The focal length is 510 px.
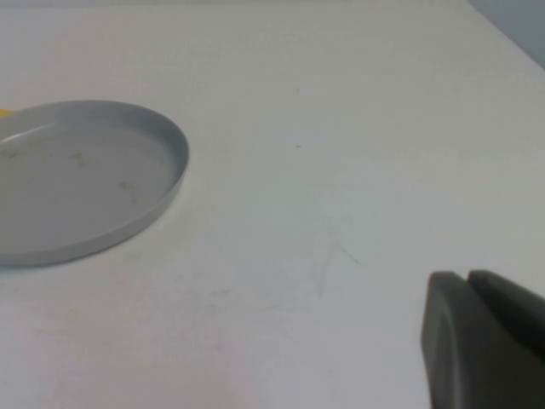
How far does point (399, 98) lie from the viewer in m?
0.519

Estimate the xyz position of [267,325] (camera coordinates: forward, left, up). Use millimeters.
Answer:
(289, 2, -61)

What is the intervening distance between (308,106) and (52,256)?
285mm

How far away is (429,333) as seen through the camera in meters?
0.112

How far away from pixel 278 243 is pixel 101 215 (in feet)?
0.411

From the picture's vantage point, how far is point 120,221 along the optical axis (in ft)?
1.166

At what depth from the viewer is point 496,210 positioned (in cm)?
37.4

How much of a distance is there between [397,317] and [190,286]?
0.402ft

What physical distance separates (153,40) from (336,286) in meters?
0.449

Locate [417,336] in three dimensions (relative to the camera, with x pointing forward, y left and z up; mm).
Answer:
(285, -80, -67)

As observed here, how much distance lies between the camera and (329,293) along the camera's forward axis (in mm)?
309

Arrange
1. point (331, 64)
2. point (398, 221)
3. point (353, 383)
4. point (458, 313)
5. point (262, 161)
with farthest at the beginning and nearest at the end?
point (331, 64)
point (262, 161)
point (398, 221)
point (353, 383)
point (458, 313)

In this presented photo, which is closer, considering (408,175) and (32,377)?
(32,377)

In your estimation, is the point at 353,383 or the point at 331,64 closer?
the point at 353,383

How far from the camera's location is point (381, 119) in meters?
0.483

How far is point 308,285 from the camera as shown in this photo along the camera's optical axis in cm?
31.4

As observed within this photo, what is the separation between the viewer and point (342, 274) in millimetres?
321

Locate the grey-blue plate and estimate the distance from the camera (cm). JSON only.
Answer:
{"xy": [171, 182], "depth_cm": 39.1}
